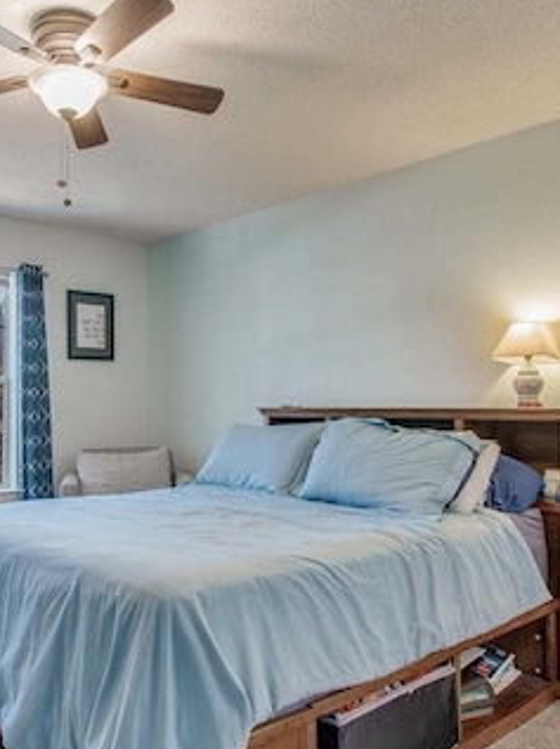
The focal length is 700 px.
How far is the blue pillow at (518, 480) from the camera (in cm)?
286.1
